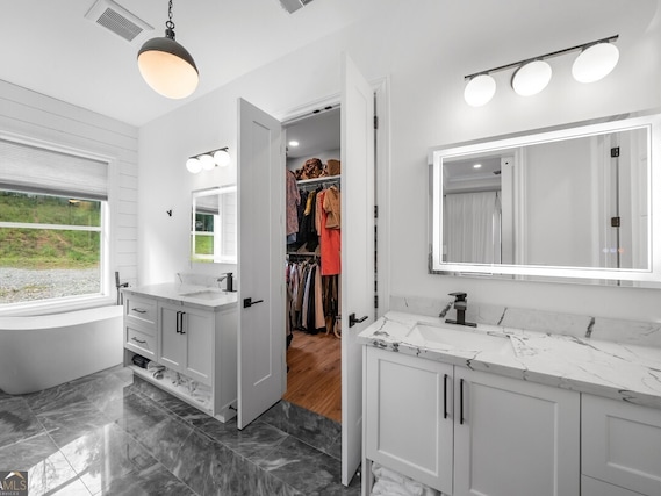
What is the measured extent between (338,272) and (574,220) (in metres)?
2.18

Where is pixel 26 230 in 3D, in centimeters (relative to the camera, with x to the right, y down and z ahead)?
(-323, -18, 279)

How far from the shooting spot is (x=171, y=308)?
2187 millimetres

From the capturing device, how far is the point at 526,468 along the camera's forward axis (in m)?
0.99

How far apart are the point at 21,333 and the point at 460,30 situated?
3900 mm

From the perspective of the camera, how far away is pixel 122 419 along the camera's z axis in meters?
1.98

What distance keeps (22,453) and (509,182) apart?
3.30 meters

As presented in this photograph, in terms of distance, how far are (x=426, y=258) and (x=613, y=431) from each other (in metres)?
0.97

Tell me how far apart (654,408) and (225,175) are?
2.94 metres

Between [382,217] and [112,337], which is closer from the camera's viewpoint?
[382,217]

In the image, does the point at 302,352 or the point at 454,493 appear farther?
the point at 302,352

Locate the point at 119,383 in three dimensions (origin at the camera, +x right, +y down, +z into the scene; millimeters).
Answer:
(-1987, 1273, 2493)

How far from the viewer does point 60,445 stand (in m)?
1.72

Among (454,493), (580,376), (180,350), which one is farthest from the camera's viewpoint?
(180,350)

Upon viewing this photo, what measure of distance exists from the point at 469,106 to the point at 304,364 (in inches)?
96.4

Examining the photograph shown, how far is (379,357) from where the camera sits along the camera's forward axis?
127 cm

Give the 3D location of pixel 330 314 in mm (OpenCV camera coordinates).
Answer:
(-8, 834, 3413)

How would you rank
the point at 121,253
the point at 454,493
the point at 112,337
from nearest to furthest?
the point at 454,493
the point at 112,337
the point at 121,253

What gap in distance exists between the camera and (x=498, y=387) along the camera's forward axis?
3.39ft

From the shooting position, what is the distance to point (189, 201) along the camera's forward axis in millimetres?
2901

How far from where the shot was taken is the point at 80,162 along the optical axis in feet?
10.3

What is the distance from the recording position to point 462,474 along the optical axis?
110 centimetres

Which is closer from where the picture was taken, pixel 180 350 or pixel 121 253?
pixel 180 350
